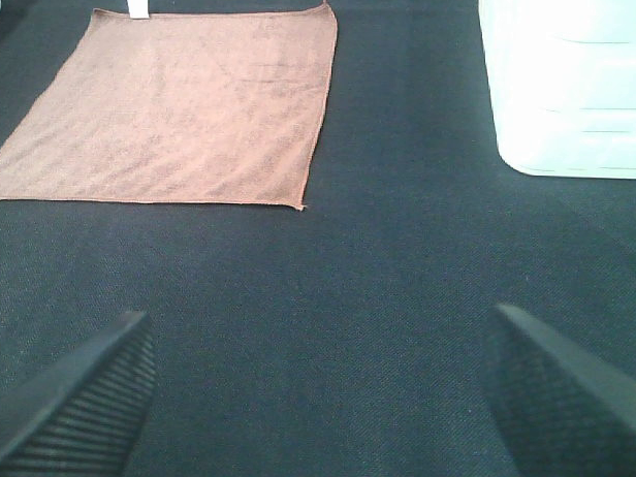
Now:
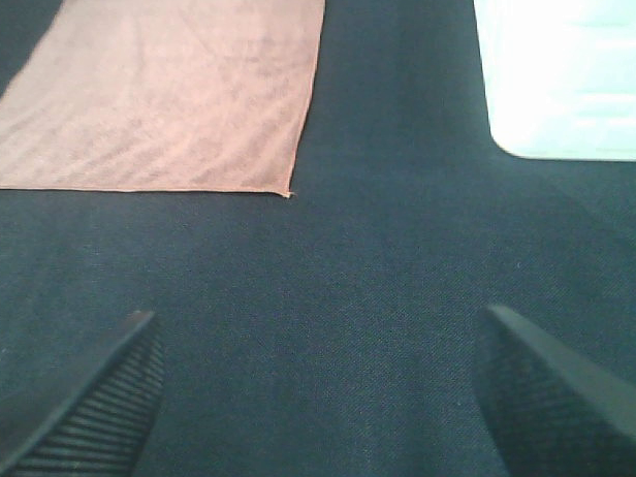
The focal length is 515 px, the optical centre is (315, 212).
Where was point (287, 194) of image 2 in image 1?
[300, 207]
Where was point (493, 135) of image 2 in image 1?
[500, 153]
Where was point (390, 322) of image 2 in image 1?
[401, 331]
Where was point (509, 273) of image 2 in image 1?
[518, 284]
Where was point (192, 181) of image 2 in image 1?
[208, 193]
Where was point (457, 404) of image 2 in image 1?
[468, 411]
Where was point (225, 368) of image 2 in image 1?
[238, 372]
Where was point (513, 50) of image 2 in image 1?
[519, 70]
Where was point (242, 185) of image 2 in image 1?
[256, 198]
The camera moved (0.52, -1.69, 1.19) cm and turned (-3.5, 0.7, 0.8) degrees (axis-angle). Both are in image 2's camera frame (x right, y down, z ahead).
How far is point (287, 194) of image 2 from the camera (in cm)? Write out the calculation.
In image 1: (300, 207)
Lens distortion: small
Corrected for the turn = (300, 207) rotated by (3.5, -0.7, -0.8) degrees = (293, 176)
Shift in y = 176 − 194 = -18 px
Pixels from centre = 176 − 212 = -36 px
Depth = (focal length × move down − pixels from centre × move ahead) / shift = (515 × (-1.69) − (-36) × 1.19) / (-18) = (-870.35 − (-42.84)) / (-18) = -827.51 / (-18) = 46.0 cm
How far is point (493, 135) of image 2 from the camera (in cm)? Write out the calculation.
In image 1: (500, 153)
Lens distortion: small
Corrected for the turn = (500, 153) rotated by (3.5, -0.7, -0.8) degrees = (494, 119)
Shift in y = 119 − 135 = -16 px
Pixels from centre = 119 − 212 = -93 px
Depth = (focal length × move down − pixels from centre × move ahead) / shift = (515 × (-1.69) − (-93) × 1.19) / (-16) = (-870.35 − (-110.67)) / (-16) = -759.68 / (-16) = 47.5 cm
